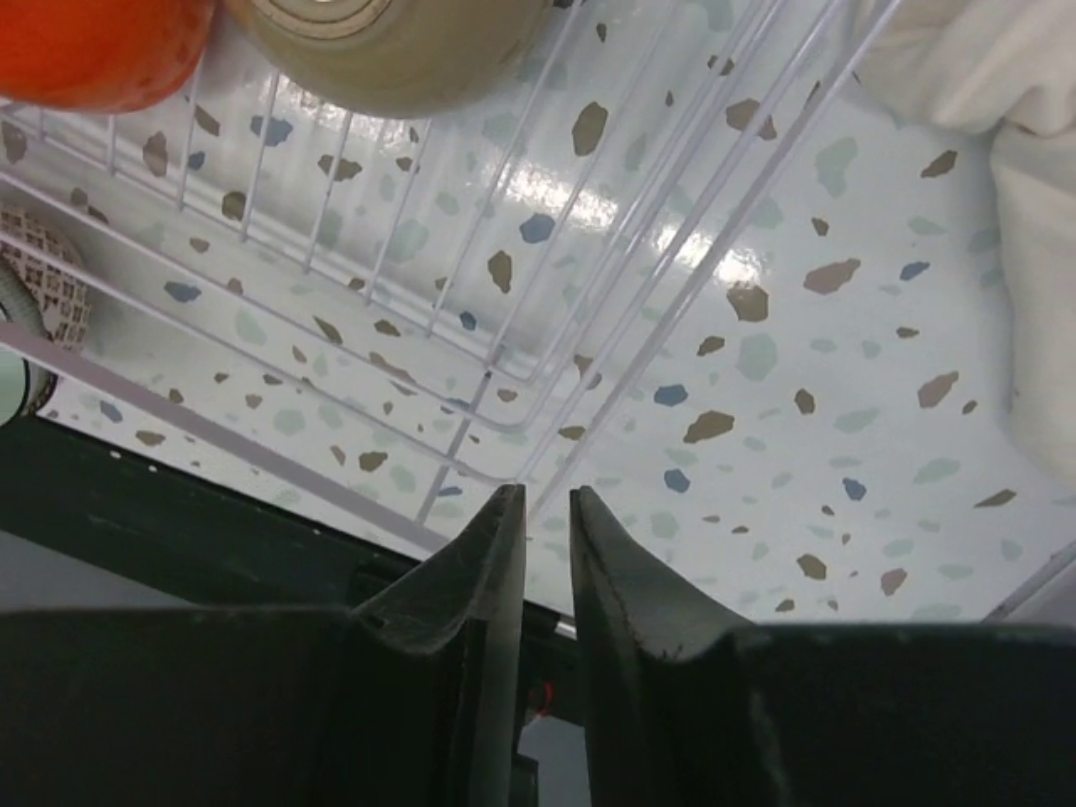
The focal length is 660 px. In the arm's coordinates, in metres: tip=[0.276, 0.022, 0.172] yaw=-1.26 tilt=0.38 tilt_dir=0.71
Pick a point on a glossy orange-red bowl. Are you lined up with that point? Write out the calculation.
Glossy orange-red bowl: at (73, 54)
Where the gripper would land: (604, 269)
Error right in the picture ≈ -0.158 m
Error up in the picture ≈ 0.086 m
Picture right, in the arm's axes = (cos(yaw), sin(yaw)) = (cos(-1.26), sin(-1.26)) = (0.306, -0.952)
Picture up, in the arm's axes = (-sin(yaw), cos(yaw)) = (0.952, 0.306)
Move = error right * picture right + error up * picture up = -0.158 * (0.306, -0.952) + 0.086 * (0.952, 0.306) = (0.034, 0.177) m
Target = tip + move = (0.276, 0.022) + (0.034, 0.177) = (0.310, 0.199) m
Distance to move = sqrt(0.034^2 + 0.177^2) = 0.180 m
Lined up (within 0.02 m)? 0.180 >= 0.02, so no
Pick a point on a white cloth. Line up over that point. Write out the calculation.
White cloth: at (962, 66)
Where the gripper would land: (604, 269)
Error right in the picture ≈ 0.101 m
Error up in the picture ≈ 0.083 m
Picture right, in the arm's axes = (cos(yaw), sin(yaw)) = (cos(-1.26), sin(-1.26)) = (0.306, -0.952)
Picture up, in the arm's axes = (-sin(yaw), cos(yaw)) = (0.952, 0.306)
Move = error right * picture right + error up * picture up = 0.101 * (0.306, -0.952) + 0.083 * (0.952, 0.306) = (0.110, -0.071) m
Target = tip + move = (0.276, 0.022) + (0.110, -0.071) = (0.386, -0.049) m
Distance to move = sqrt(0.110^2 + (-0.071)^2) = 0.131 m
Lined up before the move (within 0.02 m)? 0.131 >= 0.02, so no
